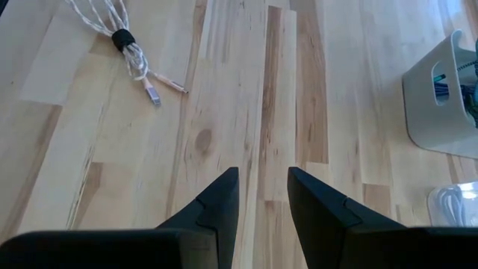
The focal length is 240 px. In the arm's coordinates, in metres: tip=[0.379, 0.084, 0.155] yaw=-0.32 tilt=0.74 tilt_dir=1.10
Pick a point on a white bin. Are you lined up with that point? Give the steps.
White bin: pixel (442, 130)
Spot straight below the gripper: (233, 205)
Offset right in the picture ≈ 0.243 m
Offset up in the picture ≈ 0.087 m
Picture right, in the arm's axes = (cos(yaw), sin(yaw)) = (cos(-0.32), sin(-0.32)) = (0.949, -0.315)
Picture up, in the arm's axes = (-sin(yaw), cos(yaw)) = (0.315, 0.949)
Move = offset right × picture right + offset up × picture up = 0.243 × (0.949, -0.315) + 0.087 × (0.315, 0.949) = (0.258, 0.006) m
Target = tip + move = (0.379, 0.084) + (0.258, 0.006) = (0.637, 0.090) m
Length of the move = √(0.258² + 0.006²) = 0.258 m
Lined up (within 0.02 m)? 0.258 ≥ 0.02, so no
